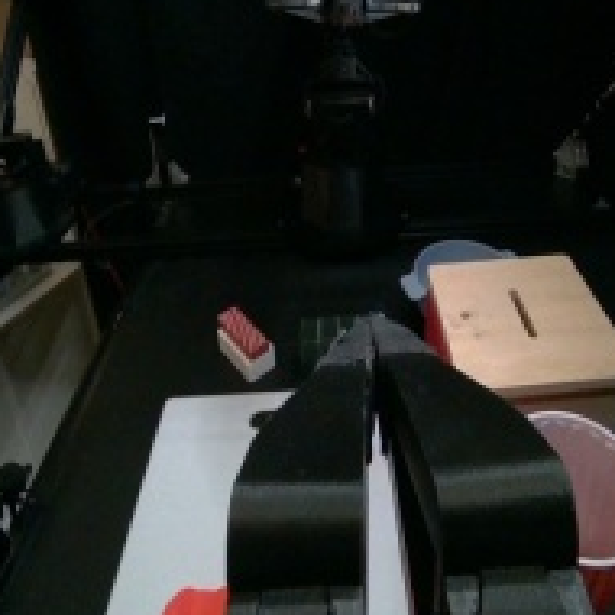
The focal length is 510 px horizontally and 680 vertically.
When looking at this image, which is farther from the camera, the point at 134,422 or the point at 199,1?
the point at 199,1

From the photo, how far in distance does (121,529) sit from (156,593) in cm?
7.3

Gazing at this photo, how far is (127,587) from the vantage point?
0.45m

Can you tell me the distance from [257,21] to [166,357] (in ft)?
1.52

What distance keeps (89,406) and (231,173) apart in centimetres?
46.1

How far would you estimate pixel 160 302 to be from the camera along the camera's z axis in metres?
0.76

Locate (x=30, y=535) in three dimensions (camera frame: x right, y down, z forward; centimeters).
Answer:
(-26.0, 16.1, 50.0)

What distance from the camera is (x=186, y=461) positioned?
0.54 meters

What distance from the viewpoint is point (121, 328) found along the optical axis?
2.363 ft

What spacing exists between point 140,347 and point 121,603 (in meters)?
0.29

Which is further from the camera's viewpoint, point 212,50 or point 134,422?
point 212,50

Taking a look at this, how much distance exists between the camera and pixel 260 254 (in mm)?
828

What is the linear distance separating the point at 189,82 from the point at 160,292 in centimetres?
31.0

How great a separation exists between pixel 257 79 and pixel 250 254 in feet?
0.81

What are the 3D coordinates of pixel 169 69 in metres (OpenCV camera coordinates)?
(-0.241, -0.314, 0.894)

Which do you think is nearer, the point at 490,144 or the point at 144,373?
the point at 144,373

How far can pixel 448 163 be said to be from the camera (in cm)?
94.6

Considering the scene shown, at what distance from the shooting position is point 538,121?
0.90 m

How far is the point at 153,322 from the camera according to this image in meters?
0.73

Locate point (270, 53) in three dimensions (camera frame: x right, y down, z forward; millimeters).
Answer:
(-64, -332, 875)

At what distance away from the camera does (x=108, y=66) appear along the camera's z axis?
34.90 inches
